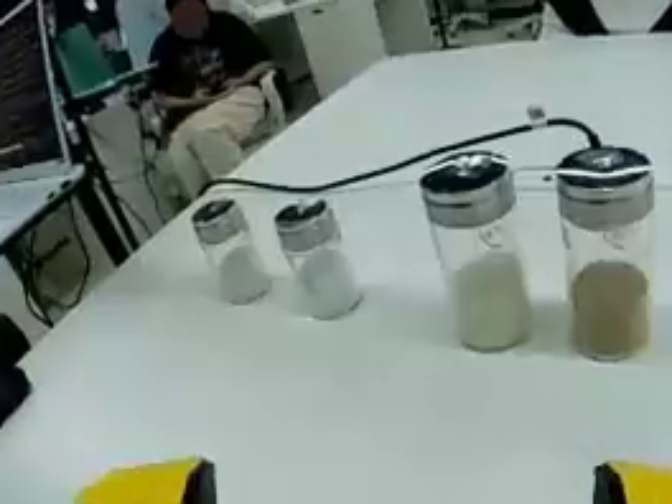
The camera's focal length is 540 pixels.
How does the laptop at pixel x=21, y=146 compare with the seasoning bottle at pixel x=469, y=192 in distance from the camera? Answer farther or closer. farther
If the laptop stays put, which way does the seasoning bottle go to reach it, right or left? left
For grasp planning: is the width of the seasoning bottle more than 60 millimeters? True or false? false
